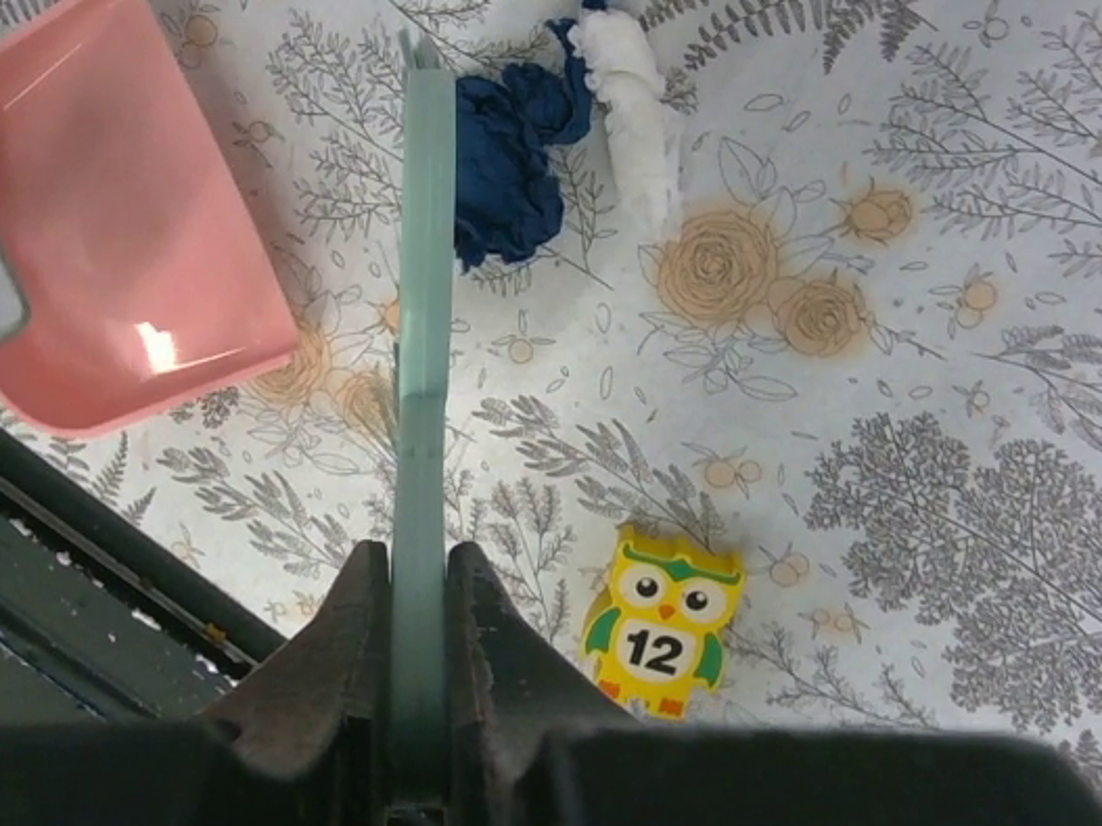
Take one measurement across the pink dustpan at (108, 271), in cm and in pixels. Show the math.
Real size ≈ 14.7 cm
Edge pixels: (11, 33), (164, 409)
Size in pixels = √((164 − 11)² + (409 − 33)²) = 406 px
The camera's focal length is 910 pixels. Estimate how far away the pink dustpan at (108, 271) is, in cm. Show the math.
Depth = focal length × real size ÷ size in pixels = 910 × 14.7 ÷ 406 = 32.9 cm
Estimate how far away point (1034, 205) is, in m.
0.30
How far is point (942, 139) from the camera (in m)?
0.30
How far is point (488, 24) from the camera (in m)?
0.32
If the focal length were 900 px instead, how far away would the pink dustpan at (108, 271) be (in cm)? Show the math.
Depth = focal length × real size ÷ size in pixels = 900 × 14.7 ÷ 406 = 32.6 cm
